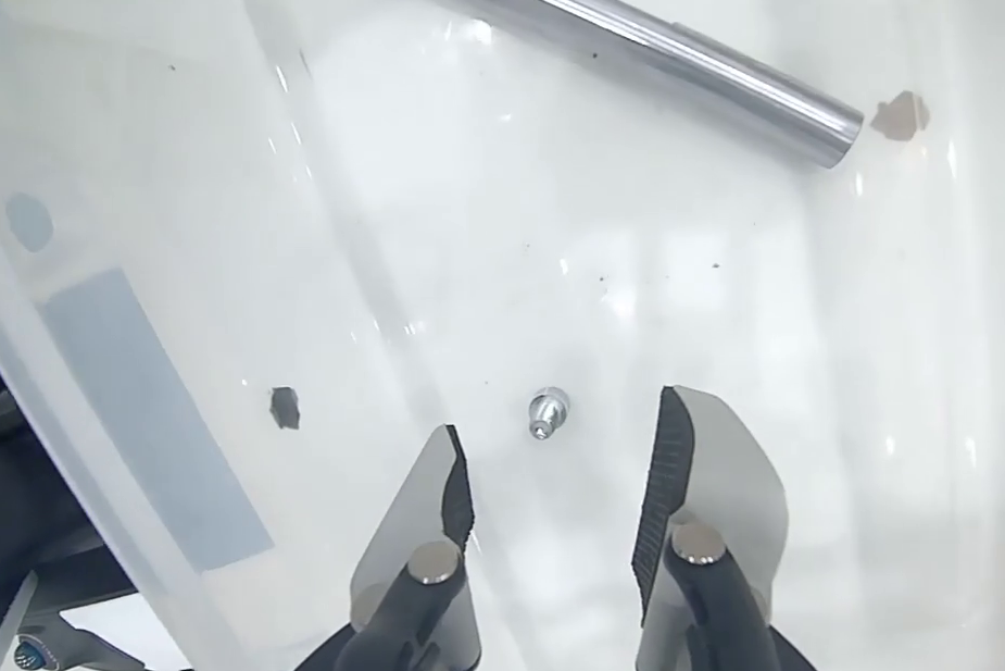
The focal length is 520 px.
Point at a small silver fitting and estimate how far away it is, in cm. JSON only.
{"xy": [545, 409], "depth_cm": 17.5}
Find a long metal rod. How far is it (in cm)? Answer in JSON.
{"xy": [567, 17], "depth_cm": 12.7}
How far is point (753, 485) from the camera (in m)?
0.10
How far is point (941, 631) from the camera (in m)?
0.19
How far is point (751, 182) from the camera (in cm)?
14.5
